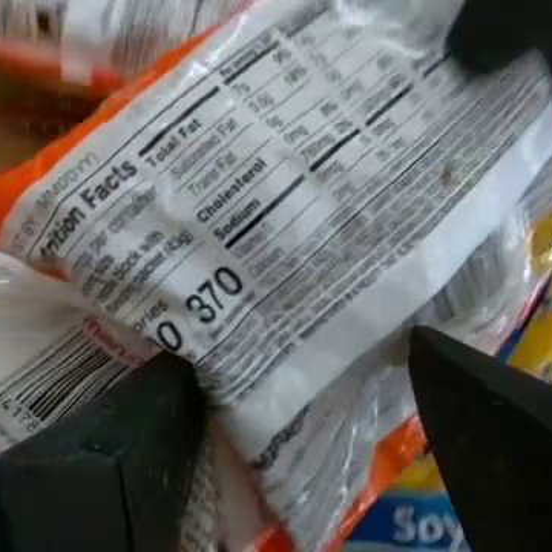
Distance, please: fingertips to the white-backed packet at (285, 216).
3.3 centimetres
